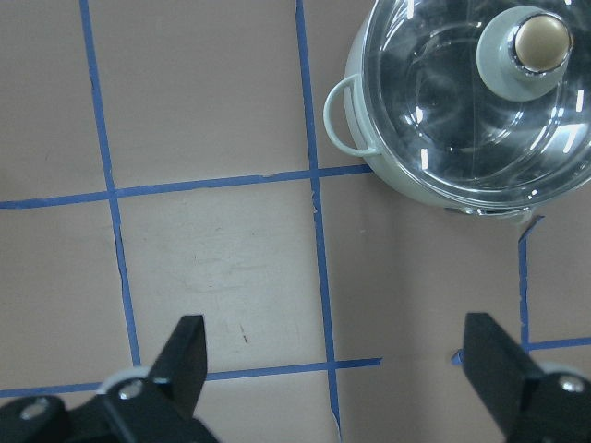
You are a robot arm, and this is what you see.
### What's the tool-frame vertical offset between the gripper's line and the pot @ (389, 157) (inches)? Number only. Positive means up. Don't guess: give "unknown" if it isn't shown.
2

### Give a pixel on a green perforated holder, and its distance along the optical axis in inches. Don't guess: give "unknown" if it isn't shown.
unknown

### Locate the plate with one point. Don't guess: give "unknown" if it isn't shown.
unknown

